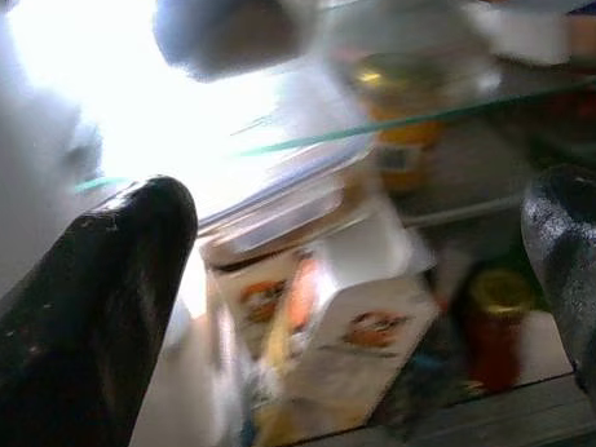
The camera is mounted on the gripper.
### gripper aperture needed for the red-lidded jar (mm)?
43

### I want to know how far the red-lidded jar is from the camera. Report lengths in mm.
364

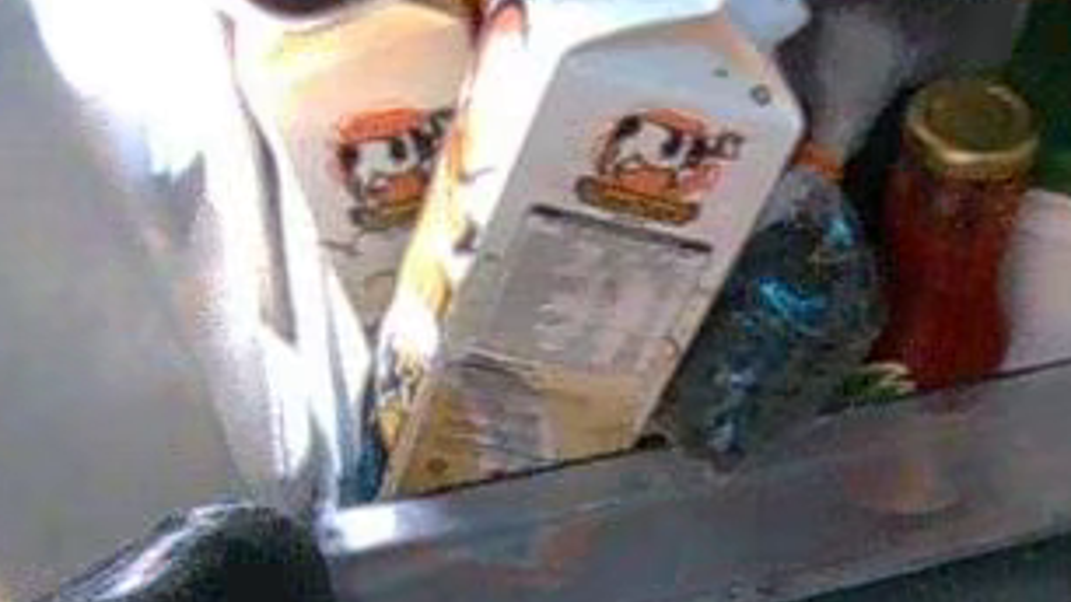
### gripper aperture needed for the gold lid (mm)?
37

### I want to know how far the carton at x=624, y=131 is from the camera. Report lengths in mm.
346

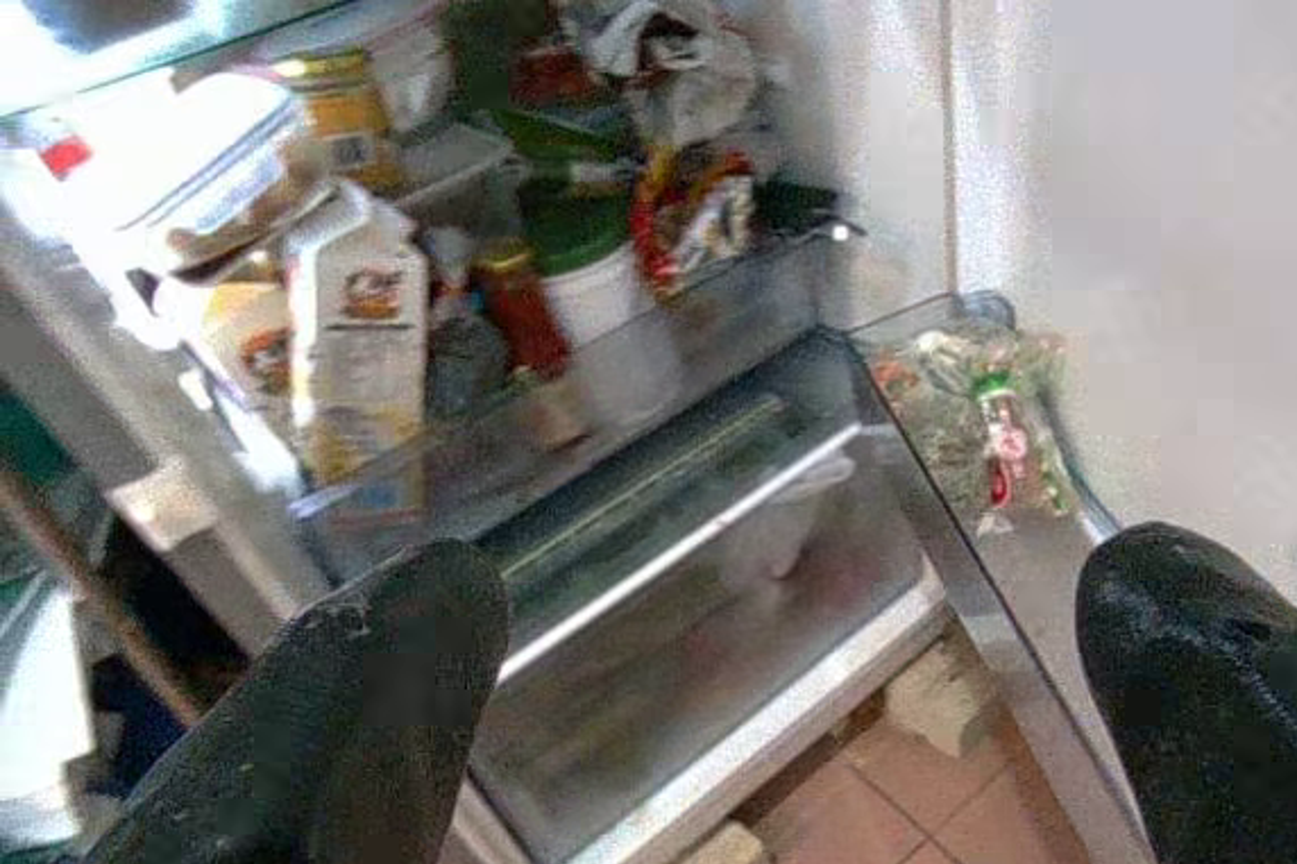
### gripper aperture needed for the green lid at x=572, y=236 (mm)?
70

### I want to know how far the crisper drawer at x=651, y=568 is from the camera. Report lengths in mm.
656

